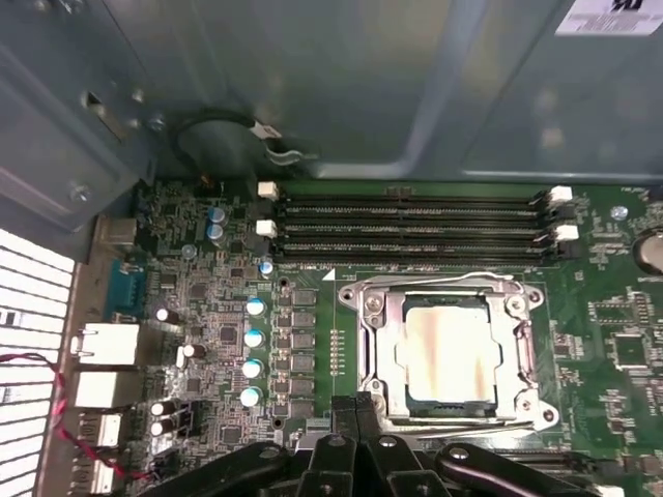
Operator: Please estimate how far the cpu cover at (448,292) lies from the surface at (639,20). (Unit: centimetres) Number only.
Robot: 12.5
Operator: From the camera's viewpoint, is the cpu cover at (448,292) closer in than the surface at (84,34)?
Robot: Nope
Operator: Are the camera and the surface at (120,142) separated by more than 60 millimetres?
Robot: Yep
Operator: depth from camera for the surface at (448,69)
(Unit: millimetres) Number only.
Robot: 144
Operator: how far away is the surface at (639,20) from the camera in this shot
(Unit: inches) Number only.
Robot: 4.8
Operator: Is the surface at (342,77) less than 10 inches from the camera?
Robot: Yep
